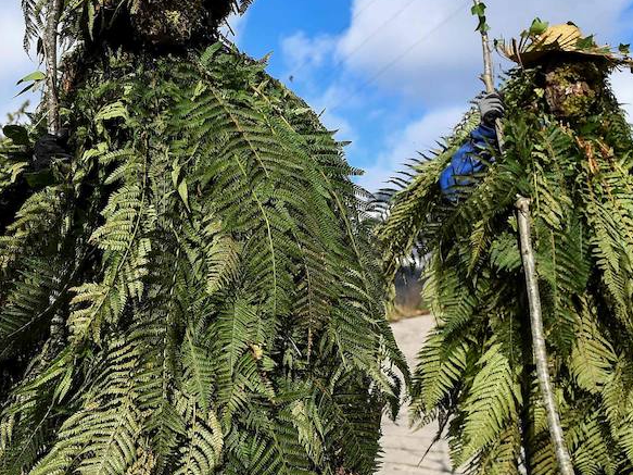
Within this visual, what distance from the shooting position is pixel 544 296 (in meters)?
3.94

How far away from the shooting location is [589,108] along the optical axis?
4.39m

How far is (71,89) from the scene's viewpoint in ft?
9.96

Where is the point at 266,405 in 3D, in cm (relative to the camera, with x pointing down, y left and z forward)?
(45, 13, 250)

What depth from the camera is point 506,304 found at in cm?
412

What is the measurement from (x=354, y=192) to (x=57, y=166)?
0.88 metres

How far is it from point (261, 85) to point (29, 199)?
2.75 ft

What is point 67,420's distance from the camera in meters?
2.45

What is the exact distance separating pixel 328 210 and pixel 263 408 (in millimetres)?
572

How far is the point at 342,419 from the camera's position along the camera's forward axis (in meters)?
2.67

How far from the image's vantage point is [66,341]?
2606mm

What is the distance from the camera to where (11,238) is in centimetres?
255

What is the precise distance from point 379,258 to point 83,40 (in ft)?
3.86

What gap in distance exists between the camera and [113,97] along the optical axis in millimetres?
2810

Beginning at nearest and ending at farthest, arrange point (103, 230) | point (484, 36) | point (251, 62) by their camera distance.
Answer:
1. point (103, 230)
2. point (251, 62)
3. point (484, 36)

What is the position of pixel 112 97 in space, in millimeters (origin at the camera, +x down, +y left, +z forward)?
(-427, 618, 2812)

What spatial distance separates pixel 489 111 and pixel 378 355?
1855 millimetres

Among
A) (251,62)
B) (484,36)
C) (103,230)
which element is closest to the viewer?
(103,230)

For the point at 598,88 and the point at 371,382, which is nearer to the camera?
the point at 371,382

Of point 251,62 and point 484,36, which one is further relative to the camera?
point 484,36

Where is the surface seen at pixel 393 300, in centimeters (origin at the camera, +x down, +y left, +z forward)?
(20, -24, 309)

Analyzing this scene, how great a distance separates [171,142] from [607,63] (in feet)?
8.04

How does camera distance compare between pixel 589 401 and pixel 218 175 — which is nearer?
pixel 218 175
